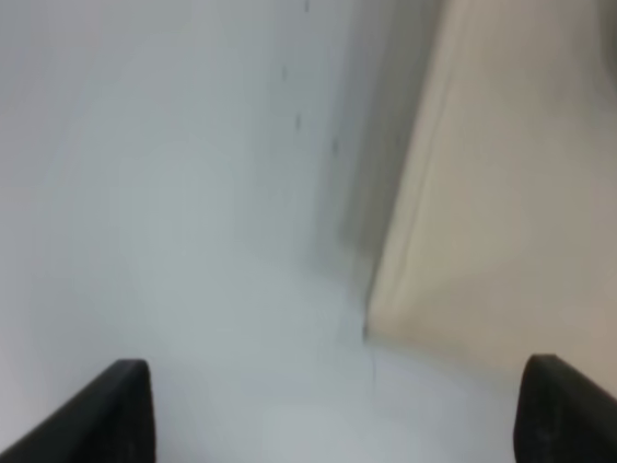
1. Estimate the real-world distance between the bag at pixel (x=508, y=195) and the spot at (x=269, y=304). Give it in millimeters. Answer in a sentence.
The estimated distance from the spot at (x=269, y=304) to the bag at pixel (x=508, y=195) is 145 mm.
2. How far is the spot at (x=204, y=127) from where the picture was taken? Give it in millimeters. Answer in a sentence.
Along the camera's viewing axis, the spot at (x=204, y=127) is 362 mm out.
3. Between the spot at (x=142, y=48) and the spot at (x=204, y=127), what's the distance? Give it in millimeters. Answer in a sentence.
A straight line from the spot at (x=142, y=48) to the spot at (x=204, y=127) would be 51 mm long.
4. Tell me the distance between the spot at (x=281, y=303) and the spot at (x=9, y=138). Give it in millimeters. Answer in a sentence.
A straight line from the spot at (x=281, y=303) to the spot at (x=9, y=138) would be 172 mm long.
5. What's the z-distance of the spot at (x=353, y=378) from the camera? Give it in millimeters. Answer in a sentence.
Looking through the camera, the spot at (x=353, y=378) is about 385 mm away.
